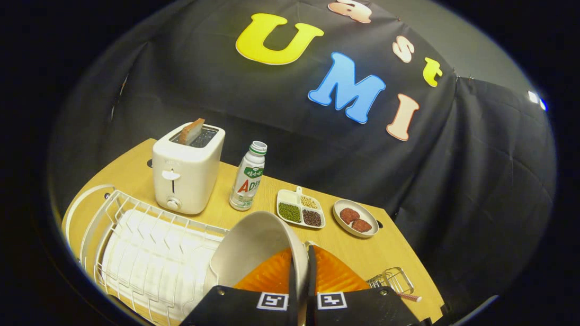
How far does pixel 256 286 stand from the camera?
0.073 meters

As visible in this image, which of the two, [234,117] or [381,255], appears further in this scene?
[234,117]

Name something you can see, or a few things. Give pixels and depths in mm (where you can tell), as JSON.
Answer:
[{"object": "bottle", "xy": [248, 175], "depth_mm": 340}, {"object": "white wire dish rack", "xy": [143, 246]}, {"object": "small oval dish", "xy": [355, 218], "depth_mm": 515}, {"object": "small wire basket", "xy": [394, 279]}, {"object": "plate", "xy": [251, 246], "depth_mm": 184}, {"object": "spoon", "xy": [410, 297]}]

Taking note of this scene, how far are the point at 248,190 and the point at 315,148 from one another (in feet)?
1.515

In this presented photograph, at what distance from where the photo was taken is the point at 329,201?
58.1 centimetres

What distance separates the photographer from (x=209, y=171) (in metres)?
0.321

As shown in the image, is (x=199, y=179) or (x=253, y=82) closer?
(x=199, y=179)

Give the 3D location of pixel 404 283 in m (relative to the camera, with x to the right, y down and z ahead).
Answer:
(0.302, 0.364, 0.270)

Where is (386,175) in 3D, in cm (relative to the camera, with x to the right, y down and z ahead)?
(53.4, 7.3, 85.7)

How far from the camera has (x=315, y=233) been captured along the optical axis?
1.352ft

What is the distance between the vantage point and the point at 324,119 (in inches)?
27.75

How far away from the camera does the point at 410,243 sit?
29.62 inches

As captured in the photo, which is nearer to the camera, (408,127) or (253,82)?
(253,82)

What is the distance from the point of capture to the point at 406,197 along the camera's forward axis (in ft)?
2.935

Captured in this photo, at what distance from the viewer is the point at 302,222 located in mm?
424

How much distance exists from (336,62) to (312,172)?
592mm

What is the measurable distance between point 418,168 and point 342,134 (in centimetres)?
60.9

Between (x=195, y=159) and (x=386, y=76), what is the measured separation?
2.941ft
